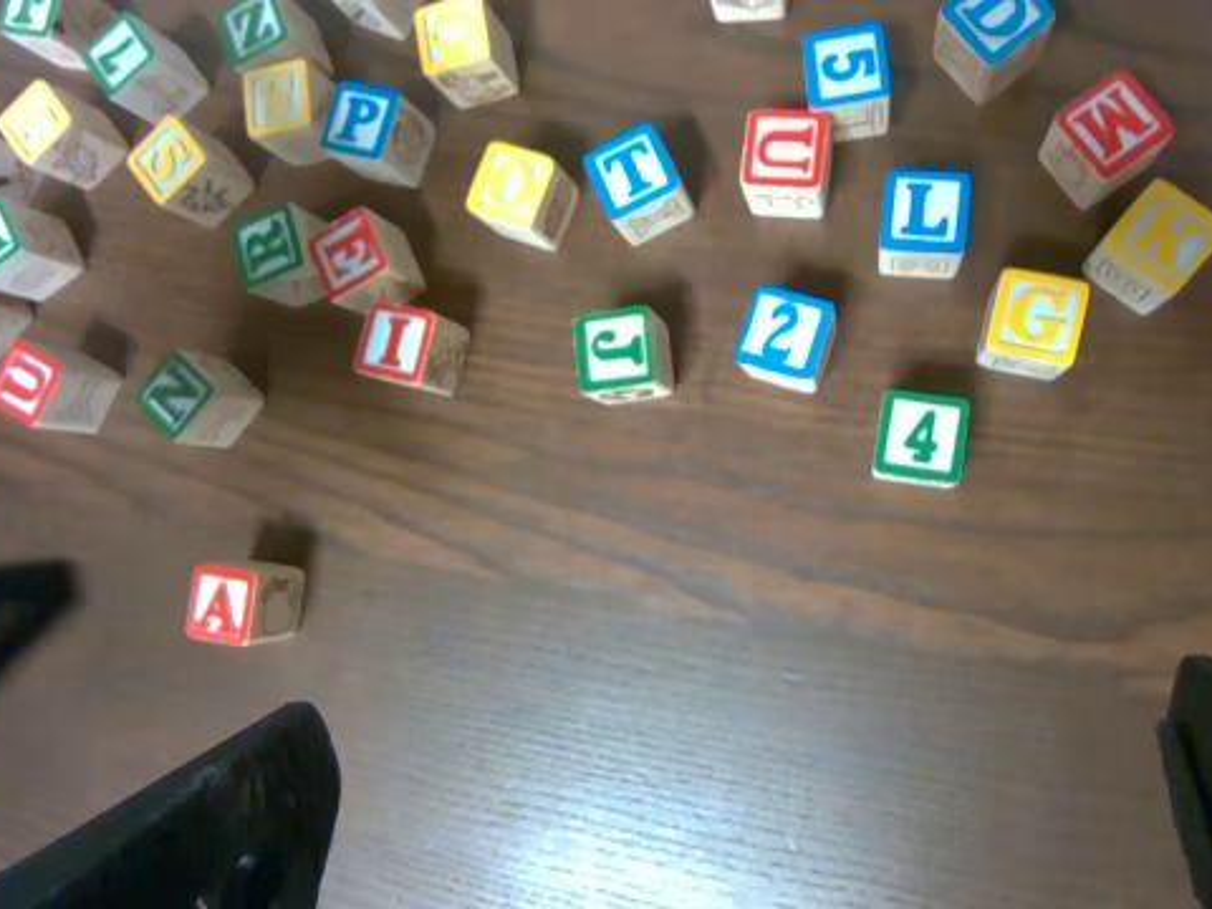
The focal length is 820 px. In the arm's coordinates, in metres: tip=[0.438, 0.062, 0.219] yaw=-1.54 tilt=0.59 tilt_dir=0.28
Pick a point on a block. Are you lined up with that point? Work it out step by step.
Block: at (1167, 236)
Going straight down, the gripper lands at: (820, 622)
Error right in the picture ~ 0.121 m
Error up in the picture ~ 0.132 m
Picture right, in the arm's axes = (cos(yaw), sin(yaw)) = (cos(-1.54), sin(-1.54)) = (0.031, -1.000)
Picture up, in the arm's axes = (-sin(yaw), cos(yaw)) = (1.000, 0.031)
Move = error right * picture right + error up * picture up = 0.121 * (0.031, -1.000) + 0.132 * (1.000, 0.031) = (0.136, -0.117) m
Goal = tip + move = (0.438, 0.062) + (0.136, -0.117) = (0.574, -0.055) m
Distance to move = sqrt(0.136**2 + (-0.117)**2) = 0.179 m
Lined up (within 0.02 m)? 0.179 >= 0.02, so no
